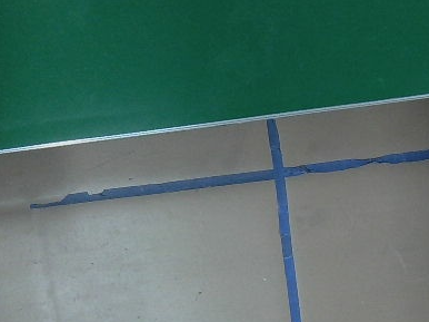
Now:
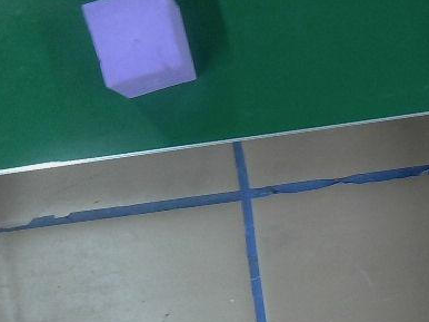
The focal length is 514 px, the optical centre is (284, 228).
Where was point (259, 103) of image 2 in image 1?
[300, 78]
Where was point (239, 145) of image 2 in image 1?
[273, 123]
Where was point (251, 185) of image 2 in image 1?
[285, 164]
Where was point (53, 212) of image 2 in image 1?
[87, 188]
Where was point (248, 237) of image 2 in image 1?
[281, 216]
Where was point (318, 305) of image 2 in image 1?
[350, 285]
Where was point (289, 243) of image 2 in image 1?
[322, 222]
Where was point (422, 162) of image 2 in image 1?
out of view
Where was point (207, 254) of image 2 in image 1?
[240, 232]
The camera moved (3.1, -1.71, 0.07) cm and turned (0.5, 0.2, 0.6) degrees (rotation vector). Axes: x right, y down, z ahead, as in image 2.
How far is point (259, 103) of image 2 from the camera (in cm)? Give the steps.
In image 1: (300, 78)
Lens distortion: small
Without the rotation = (300, 78) rotated by (-0.5, -0.2, -0.6) degrees = (297, 83)
Disparity in x = 297 - 259 = 38 px
Pixels from centre = 297 - 284 = 13 px
Depth = (focal length * move right - pixels from centre * move ahead) / disparity = (514 * 3.1 - 13 * 0.07) / 38 = (1593.4 - 0.91) / 38 = 1592.49 / 38 = 41.9 cm
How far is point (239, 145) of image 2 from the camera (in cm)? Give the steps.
In image 1: (273, 123)
Lens distortion: small
Without the rotation = (273, 123) rotated by (-0.5, -0.2, -0.6) degrees = (270, 128)
Disparity in x = 270 - 239 = 31 px
Pixels from centre = 270 - 284 = -14 px
Depth = (focal length * move right - pixels from centre * move ahead) / disparity = (514 * 3.1 - (-14) * 0.07) / 31 = (1593.4 - (-0.98)) / 31 = 1594.38 / 31 = 51.4 cm
